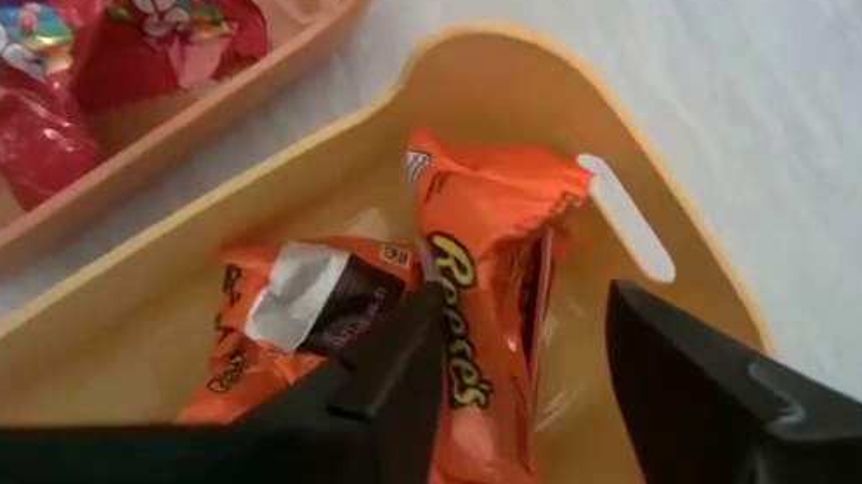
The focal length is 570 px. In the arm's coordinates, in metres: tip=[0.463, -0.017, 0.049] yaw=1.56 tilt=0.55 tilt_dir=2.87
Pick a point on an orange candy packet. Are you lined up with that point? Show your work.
Orange candy packet: pixel (481, 280)
Where the gripper would land: (489, 313)
Error right in the image: about -0.012 m
Error up in the image: about 0.006 m
Image right, in the arm's axes = (cos(yaw), sin(yaw)) = (cos(1.56), sin(1.56)) = (0.011, 1.000)
Image up, in the arm's axes = (-sin(yaw), cos(yaw)) = (-1.000, 0.011)
Move = error right * image right + error up * image up = -0.012 * (0.011, 1.000) + 0.006 * (-1.000, 0.011) = (-0.006, -0.012) m
New position = tip + move = (0.463, -0.017) + (-0.006, -0.012) = (0.457, -0.029) m
Distance to move = sqrt((-0.006)^2 + (-0.012)^2) = 0.013 m
Lined up (within 0.02 m)? 0.013 < 0.02, so yes
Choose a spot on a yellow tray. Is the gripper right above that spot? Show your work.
Yellow tray: pixel (500, 45)
Where the gripper would land: (489, 313)
Error right in the image: about -0.009 m
Error up in the image: about 0.051 m
Image right, in the arm's axes = (cos(yaw), sin(yaw)) = (cos(1.56), sin(1.56)) = (0.011, 1.000)
Image up, in the arm's axes = (-sin(yaw), cos(yaw)) = (-1.000, 0.011)
Move = error right * image right + error up * image up = -0.009 * (0.011, 1.000) + 0.051 * (-1.000, 0.011) = (-0.051, -0.008) m
New position = tip + move = (0.463, -0.017) + (-0.051, -0.008) = (0.412, -0.025) m
Distance to move = sqrt((-0.051)^2 + (-0.008)^2) = 0.052 m
Lined up (within 0.02 m)? 0.052 >= 0.02, so no
